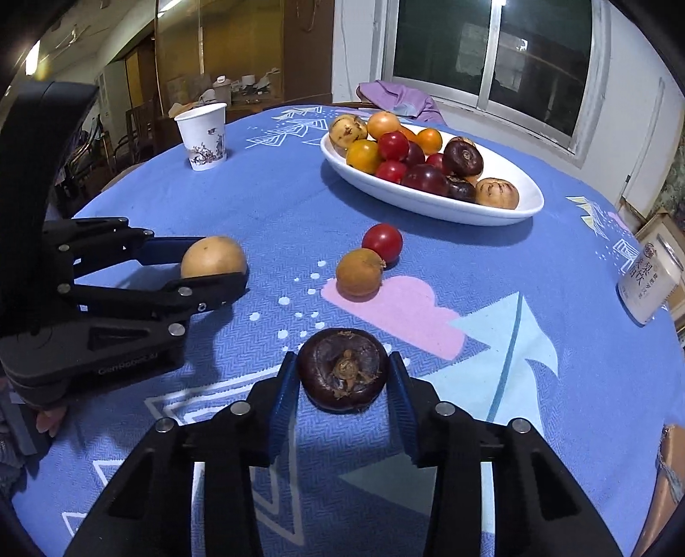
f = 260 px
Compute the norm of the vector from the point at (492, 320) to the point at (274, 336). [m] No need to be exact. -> Approx. 0.14 m
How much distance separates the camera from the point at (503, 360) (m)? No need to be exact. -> Approx. 0.13 m
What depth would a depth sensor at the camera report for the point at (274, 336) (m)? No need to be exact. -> Approx. 0.14 m
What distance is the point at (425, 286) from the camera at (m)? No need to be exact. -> Approx. 0.17 m
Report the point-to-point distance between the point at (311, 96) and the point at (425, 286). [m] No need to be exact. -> Approx. 1.33 m
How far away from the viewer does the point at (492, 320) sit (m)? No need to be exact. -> Approx. 0.15 m
